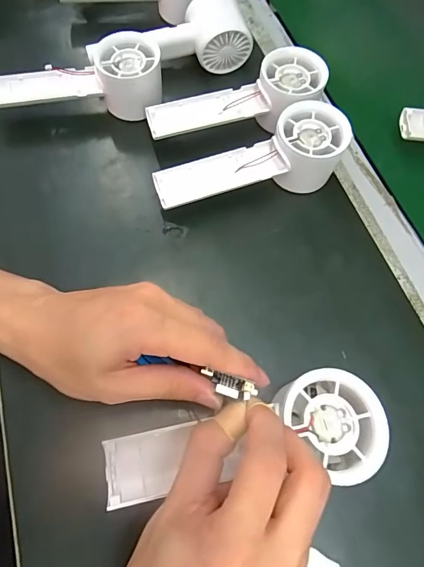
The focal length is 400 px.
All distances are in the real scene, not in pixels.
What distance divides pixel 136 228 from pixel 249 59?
8.70 inches

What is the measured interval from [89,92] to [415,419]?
1.190 feet

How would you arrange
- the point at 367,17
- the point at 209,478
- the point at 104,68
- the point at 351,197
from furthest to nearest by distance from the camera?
1. the point at 367,17
2. the point at 351,197
3. the point at 104,68
4. the point at 209,478

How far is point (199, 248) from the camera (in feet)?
1.061

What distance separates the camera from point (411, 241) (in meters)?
0.334

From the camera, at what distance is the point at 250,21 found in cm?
41.1

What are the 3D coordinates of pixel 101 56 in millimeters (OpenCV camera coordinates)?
(-98, -201, 324)

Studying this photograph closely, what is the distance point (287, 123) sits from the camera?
31.4 cm

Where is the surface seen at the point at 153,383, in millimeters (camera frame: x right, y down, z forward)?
(-32, 53, 230)

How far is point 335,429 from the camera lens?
0.246 m

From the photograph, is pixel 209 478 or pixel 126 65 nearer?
pixel 209 478

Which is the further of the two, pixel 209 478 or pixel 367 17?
pixel 367 17

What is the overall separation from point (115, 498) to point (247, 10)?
480mm

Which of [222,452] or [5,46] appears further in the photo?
[5,46]

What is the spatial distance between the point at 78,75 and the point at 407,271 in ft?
1.082

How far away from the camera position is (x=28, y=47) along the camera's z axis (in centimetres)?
38.6

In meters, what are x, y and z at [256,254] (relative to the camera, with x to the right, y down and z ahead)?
(0.035, -0.025, 0.319)

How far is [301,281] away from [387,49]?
1.413 ft

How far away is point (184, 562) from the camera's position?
0.185m

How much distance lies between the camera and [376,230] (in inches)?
13.42

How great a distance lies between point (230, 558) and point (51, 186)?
0.285 meters

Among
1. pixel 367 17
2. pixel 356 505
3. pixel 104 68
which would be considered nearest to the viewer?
pixel 356 505

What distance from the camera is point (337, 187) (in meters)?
0.350
